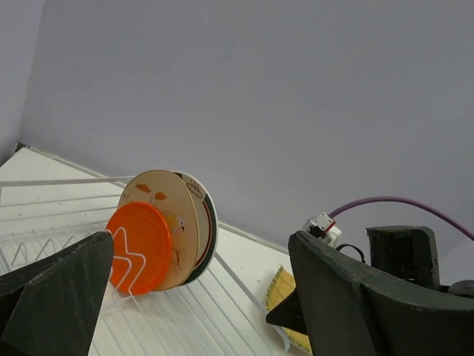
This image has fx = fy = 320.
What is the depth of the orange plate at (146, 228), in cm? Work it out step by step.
Physical size ≈ 14.4 cm
Edges: (136, 201), (143, 292)
Apparent size = √((143 - 136)² + (292 - 201)²) = 91 px
Distance = focal length · physical size / apparent size = 320 · 14.4 / 91 = 50.6 cm
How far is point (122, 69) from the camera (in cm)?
64.4
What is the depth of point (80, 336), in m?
0.113
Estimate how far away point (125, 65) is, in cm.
64.0
